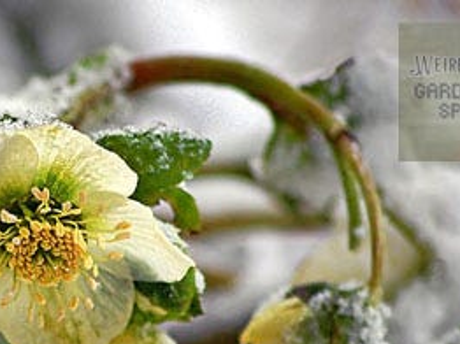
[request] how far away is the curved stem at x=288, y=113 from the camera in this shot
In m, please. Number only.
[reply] 0.491
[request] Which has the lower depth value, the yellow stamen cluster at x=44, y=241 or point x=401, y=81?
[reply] yellow stamen cluster at x=44, y=241
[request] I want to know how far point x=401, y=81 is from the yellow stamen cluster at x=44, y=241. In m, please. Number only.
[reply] 0.172
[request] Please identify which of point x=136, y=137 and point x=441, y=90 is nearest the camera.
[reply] point x=136, y=137
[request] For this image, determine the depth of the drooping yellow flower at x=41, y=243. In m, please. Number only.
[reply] 0.401
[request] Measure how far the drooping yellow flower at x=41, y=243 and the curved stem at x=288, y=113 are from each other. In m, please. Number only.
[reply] 0.119
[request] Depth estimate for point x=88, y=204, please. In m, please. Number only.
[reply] 0.398
